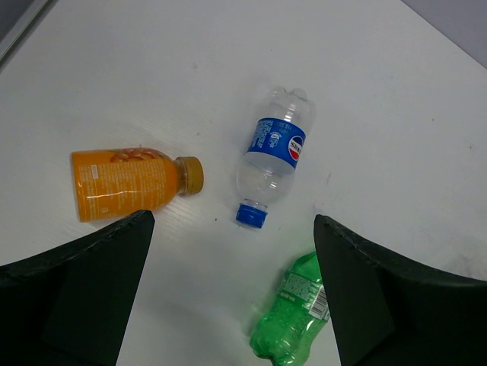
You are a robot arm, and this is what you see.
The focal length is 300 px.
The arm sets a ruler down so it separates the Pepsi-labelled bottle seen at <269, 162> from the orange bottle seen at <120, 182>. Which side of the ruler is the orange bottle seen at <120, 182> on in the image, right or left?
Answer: left
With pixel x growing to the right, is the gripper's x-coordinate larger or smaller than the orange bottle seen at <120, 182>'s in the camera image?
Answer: larger
